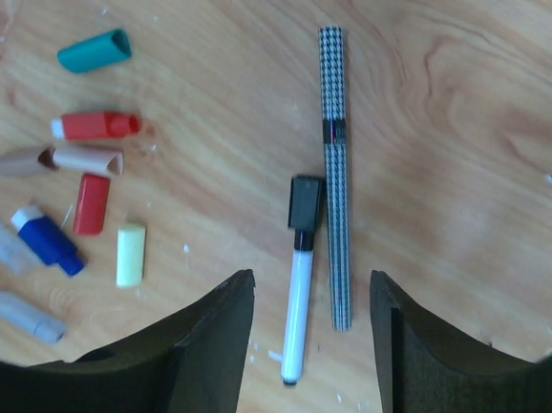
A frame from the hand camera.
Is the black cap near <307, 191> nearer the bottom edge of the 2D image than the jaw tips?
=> No.
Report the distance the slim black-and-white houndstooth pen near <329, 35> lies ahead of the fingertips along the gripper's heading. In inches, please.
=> Around 3 inches to go.
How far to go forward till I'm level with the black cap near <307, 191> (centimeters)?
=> Roughly 4 centimeters.
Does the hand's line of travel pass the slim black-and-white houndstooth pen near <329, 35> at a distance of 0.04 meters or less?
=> No
